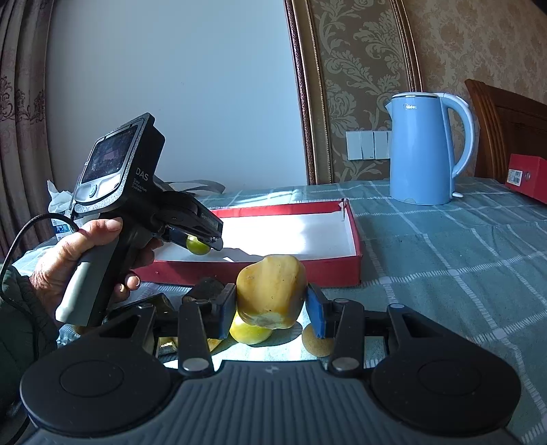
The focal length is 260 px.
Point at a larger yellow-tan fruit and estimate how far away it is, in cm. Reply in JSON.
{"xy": [271, 291], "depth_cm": 12.6}
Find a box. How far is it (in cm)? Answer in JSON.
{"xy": [285, 237], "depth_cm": 38.0}
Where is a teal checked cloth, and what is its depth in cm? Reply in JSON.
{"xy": [444, 274], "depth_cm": 23.6}
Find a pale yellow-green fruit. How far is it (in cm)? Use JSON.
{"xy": [248, 332], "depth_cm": 18.3}
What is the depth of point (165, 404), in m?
0.04
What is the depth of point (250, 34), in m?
0.69
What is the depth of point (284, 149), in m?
0.80
